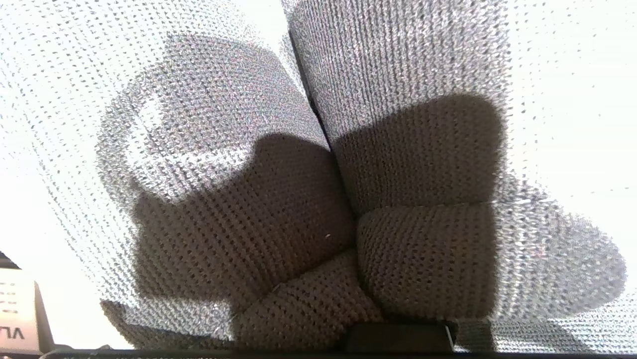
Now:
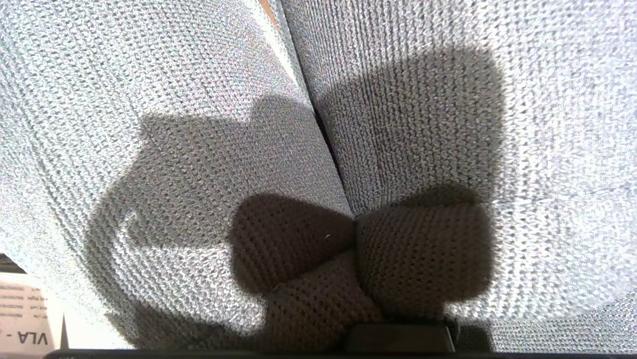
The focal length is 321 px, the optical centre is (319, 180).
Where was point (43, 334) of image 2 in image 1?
[17, 328]
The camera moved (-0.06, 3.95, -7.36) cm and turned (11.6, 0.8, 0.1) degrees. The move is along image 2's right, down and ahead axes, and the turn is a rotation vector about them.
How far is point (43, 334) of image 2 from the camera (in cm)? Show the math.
In image 1: (17, 328)
Lens distortion: small
With the camera's turn undone = (17, 328) rotated by (-11.6, -0.8, -0.1) degrees = (-31, 420)
Disparity in y = 420 - 334 = 86 px
Pixels from centre = 420 - 180 = 240 px
Depth = (focal length · move down - pixels from centre · move ahead) / disparity = (321 · 3.95 - 240 · (-7.36)) / 86 = (1267.95 - (-1766.4)) / 86 = 3034.35 / 86 = 35.3 cm
